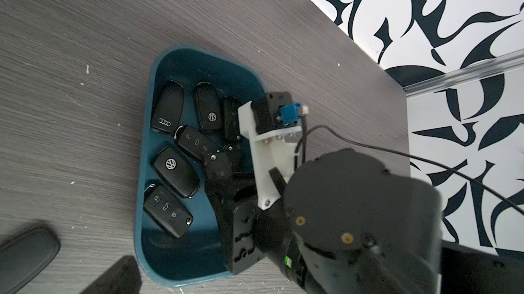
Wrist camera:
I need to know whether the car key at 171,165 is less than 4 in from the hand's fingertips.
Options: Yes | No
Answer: No
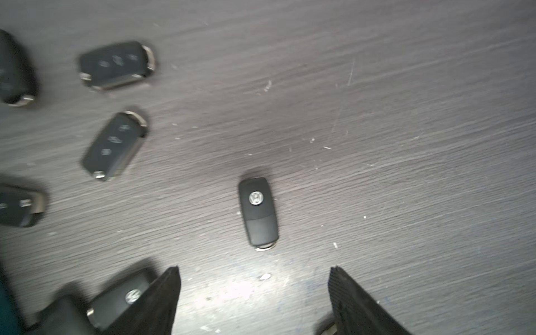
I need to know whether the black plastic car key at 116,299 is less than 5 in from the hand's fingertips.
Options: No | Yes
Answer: No
